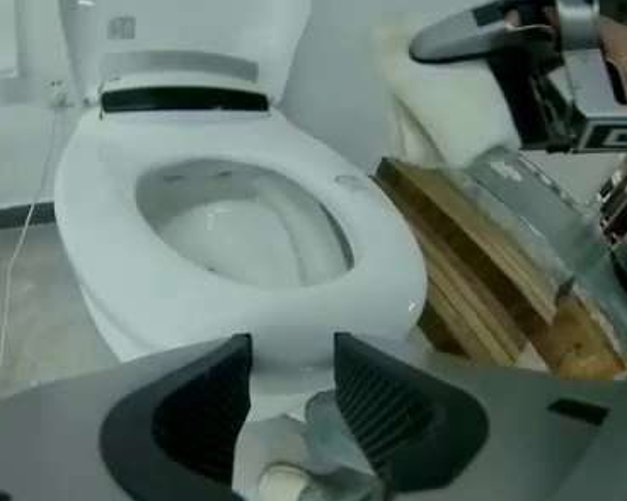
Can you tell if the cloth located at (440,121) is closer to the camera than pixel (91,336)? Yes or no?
Yes
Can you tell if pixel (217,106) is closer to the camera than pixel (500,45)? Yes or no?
No
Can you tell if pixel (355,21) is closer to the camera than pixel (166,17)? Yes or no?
No
